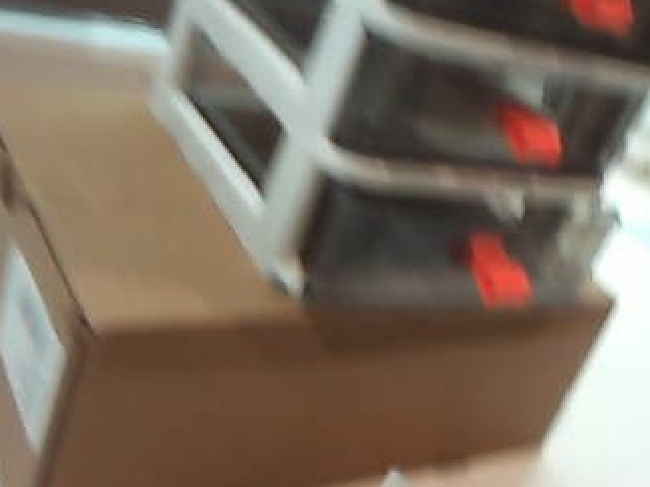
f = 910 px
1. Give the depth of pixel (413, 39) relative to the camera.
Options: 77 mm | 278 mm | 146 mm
278 mm
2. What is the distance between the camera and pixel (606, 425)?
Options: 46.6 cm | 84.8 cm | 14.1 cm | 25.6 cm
46.6 cm
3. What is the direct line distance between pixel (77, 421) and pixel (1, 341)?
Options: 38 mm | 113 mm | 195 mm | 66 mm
66 mm
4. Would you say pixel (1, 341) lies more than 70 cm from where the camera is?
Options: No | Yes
No
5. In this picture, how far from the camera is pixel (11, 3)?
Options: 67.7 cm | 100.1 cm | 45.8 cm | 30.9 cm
67.7 cm
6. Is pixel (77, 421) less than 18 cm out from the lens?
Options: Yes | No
No
